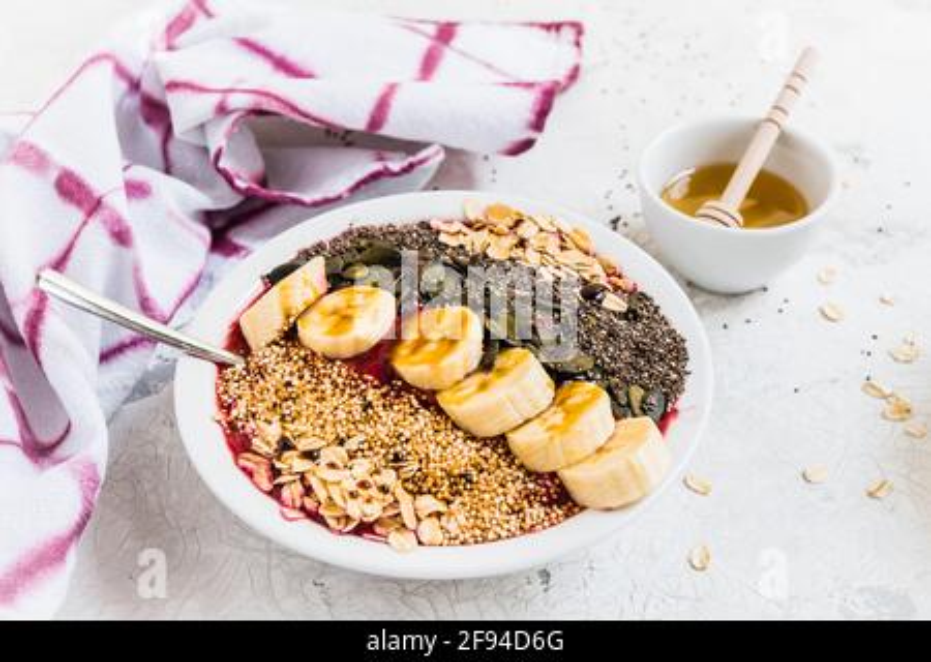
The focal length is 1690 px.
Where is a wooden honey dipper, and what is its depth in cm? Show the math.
Location: (760, 147)
Opposite edges: (716, 222), (814, 50)
Apparent size = √((814 - 716)² + (222 - 50)²) = 198 px
Actual size ≈ 9.4 cm
Distance from the camera = focal length · actual size / apparent size = 1690 · 9.4 / 198 = 80.2 cm
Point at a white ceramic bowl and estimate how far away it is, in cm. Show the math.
Location: (369, 551)
Opposite edges: (178, 414), (708, 389)
Apparent size = √((708 - 178)² + (414 - 389)²) = 531 px
Actual size ≈ 21.6 cm
Distance from the camera = focal length · actual size / apparent size = 1690 · 21.6 / 531 = 68.7 cm
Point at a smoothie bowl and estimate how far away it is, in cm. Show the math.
Location: (445, 387)
Opposite edges: (176, 404), (710, 371)
Apparent size = √((710 - 176)² + (404 - 371)²) = 535 px
Actual size ≈ 22.1 cm
Distance from the camera = focal length · actual size / apparent size = 1690 · 22.1 / 535 = 69.8 cm
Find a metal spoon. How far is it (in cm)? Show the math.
Location: (129, 317)
Opposite edges: (38, 278), (241, 365)
Apparent size = √((241 - 38)² + (365 - 278)²) = 221 px
Actual size ≈ 9.2 cm
Distance from the camera = focal length · actual size / apparent size = 1690 · 9.2 / 221 = 70.4 cm
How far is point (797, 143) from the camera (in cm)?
82.3
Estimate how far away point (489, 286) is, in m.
0.729
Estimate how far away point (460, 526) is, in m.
0.668
